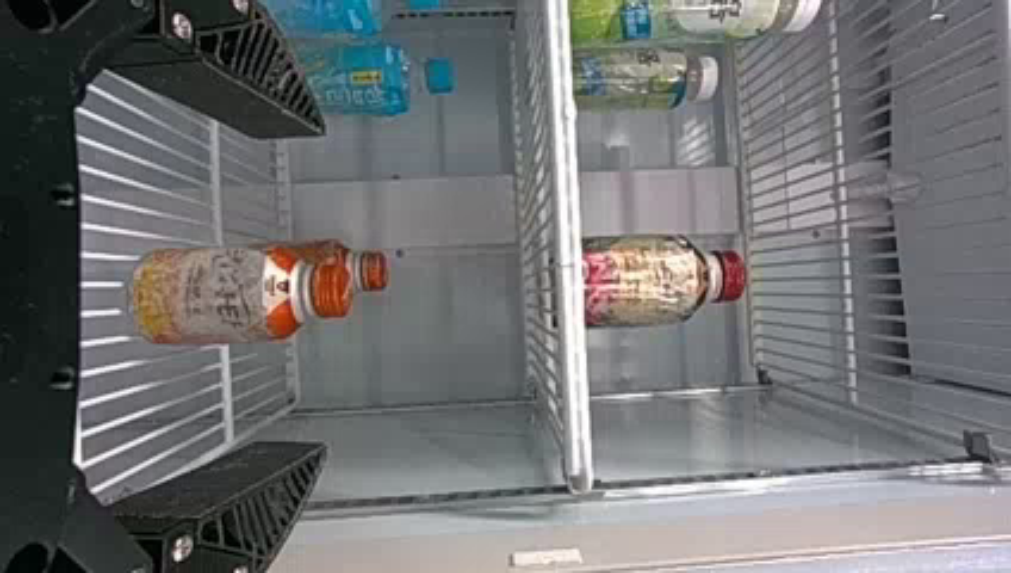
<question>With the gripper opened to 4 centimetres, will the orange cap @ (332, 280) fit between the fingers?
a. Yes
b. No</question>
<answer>a</answer>
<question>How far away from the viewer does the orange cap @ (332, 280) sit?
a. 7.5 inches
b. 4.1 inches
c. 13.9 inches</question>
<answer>c</answer>
